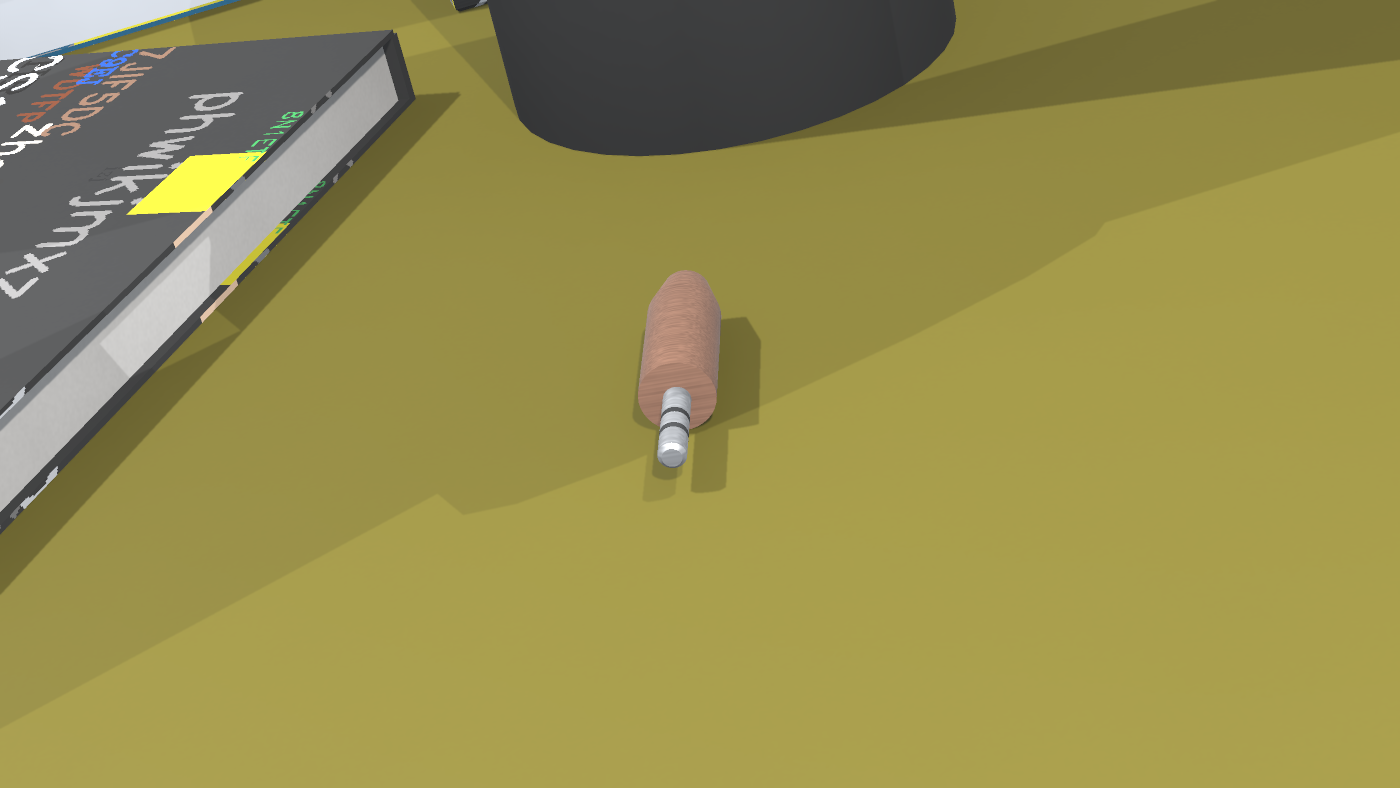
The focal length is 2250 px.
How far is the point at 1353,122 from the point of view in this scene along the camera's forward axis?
313mm

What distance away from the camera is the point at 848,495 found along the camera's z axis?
25.8 cm

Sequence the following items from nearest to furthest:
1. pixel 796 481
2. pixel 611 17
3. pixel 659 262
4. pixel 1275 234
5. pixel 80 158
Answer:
1. pixel 796 481
2. pixel 1275 234
3. pixel 659 262
4. pixel 611 17
5. pixel 80 158

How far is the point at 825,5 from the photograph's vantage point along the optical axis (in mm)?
342

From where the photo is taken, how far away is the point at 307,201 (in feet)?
1.19

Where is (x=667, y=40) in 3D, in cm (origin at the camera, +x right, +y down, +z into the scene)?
(-0.5, -5.4, 34.1)

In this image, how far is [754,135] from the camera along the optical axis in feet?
1.14

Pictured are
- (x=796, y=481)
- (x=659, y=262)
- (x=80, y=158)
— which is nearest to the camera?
(x=796, y=481)

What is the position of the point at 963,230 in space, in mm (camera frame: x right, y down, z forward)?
(36, -22, 309)

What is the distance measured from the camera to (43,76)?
40.4cm

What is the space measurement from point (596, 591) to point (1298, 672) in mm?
78

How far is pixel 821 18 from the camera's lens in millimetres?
342

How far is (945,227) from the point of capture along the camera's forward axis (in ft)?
1.02

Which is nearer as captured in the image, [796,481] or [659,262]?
[796,481]

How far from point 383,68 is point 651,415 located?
0.14 m

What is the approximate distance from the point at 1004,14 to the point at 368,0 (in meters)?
0.14

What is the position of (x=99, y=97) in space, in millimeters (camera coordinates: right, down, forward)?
(-104, -51, 388)

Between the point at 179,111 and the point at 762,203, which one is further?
the point at 179,111

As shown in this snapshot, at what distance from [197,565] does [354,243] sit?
86mm

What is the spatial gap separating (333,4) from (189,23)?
3.2 centimetres

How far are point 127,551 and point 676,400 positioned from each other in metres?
0.07

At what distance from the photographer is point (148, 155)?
35.9 cm

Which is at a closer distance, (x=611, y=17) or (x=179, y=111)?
(x=611, y=17)
